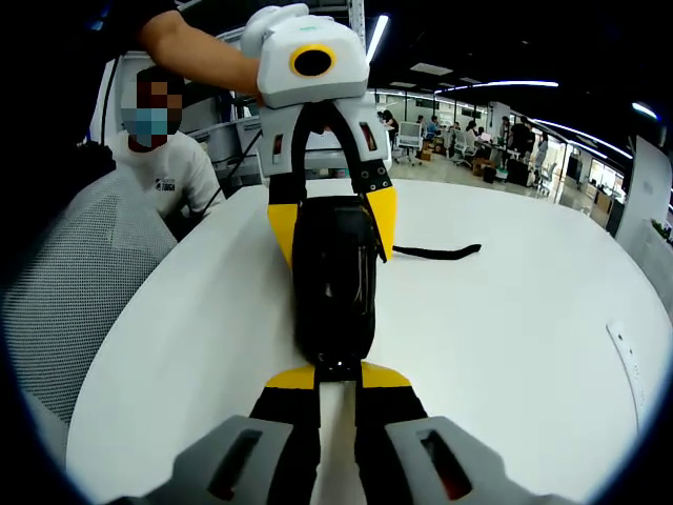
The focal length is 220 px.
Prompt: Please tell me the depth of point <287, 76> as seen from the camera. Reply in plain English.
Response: 111 mm from the camera.

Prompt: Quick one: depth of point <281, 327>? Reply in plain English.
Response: Looks like 158 mm.

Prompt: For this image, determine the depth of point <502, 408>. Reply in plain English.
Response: 90 mm.

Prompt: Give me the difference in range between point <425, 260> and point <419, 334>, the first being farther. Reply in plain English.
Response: About 71 mm.

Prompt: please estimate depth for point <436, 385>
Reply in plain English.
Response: Depth: 115 mm.

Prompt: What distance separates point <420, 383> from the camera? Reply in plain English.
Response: It's roughly 118 mm from the lens.

